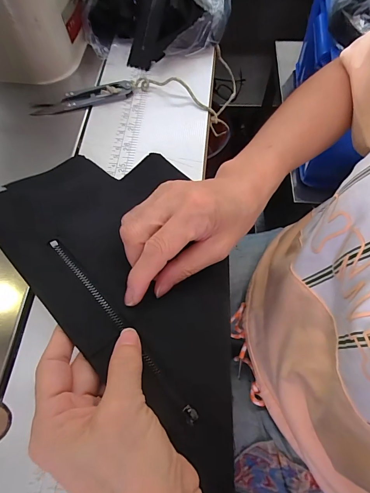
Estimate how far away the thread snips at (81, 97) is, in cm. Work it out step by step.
Opposite edges: (31, 111), (133, 88)
Physical span ≈ 10.6 cm
Span in the image = √((133 − 31)² + (111 − 88)²) = 105 px
Focal length ≈ 310 px
Depth = focal length × physical span / span in the image = 310 × 10.6 / 105 = 31.3 cm
